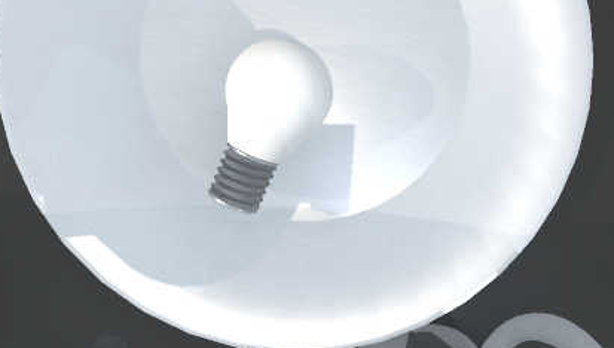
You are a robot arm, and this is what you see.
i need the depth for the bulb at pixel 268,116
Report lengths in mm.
129 millimeters
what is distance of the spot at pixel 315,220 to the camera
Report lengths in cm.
17.0 centimeters
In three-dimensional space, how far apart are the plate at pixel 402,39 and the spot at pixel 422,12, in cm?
1.2 centimeters
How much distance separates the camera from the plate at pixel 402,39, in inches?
6.3 inches
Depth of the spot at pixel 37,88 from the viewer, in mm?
130 millimeters
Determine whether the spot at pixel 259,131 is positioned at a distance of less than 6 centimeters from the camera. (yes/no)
no
